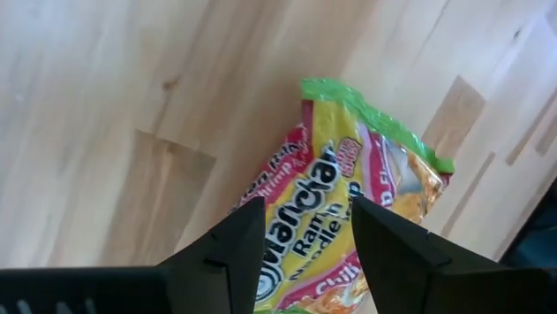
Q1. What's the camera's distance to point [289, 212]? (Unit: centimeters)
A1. Roughly 13.3 cm

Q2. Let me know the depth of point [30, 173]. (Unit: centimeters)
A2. Roughly 11.9 cm

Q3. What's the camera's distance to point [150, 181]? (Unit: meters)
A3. Roughly 0.140 m

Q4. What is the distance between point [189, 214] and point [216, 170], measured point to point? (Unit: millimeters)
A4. Roughly 29 mm

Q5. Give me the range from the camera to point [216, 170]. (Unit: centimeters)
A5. Roughly 15.1 cm

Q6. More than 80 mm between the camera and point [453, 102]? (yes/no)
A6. Yes

